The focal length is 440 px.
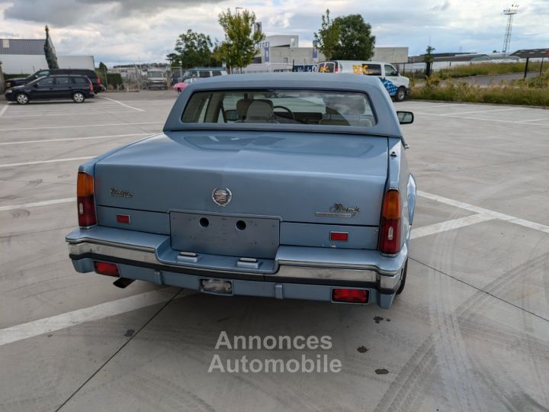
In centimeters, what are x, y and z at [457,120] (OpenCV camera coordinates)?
(625, -291, 1491)

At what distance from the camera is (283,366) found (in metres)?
2.67

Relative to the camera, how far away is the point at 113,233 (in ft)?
9.05

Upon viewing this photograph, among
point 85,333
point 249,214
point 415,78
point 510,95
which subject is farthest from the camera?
point 415,78

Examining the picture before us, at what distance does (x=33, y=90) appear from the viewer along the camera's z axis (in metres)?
22.6

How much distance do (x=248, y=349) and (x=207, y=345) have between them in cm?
28

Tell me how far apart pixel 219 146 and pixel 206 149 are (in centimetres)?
13

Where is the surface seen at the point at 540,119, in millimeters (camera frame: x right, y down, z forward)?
(8998, -2931, 14742)

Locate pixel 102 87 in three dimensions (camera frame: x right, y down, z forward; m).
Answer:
(-12.03, -8.30, 30.47)

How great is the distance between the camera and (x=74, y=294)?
3523 mm

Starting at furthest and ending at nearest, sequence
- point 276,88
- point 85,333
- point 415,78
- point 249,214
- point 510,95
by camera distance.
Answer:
point 415,78
point 510,95
point 276,88
point 85,333
point 249,214

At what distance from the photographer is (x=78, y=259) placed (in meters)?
2.77

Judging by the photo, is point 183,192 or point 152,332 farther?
point 152,332

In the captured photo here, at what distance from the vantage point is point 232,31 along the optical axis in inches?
1374

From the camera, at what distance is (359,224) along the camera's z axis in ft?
7.89

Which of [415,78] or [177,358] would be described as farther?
[415,78]

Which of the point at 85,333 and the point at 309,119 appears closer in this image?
the point at 85,333

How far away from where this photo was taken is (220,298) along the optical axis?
344 cm

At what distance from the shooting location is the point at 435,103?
22422 millimetres

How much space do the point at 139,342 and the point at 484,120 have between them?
1467 centimetres

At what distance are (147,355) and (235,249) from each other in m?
0.93

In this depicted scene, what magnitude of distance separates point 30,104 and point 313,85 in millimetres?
24514

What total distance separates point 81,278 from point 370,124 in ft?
9.05
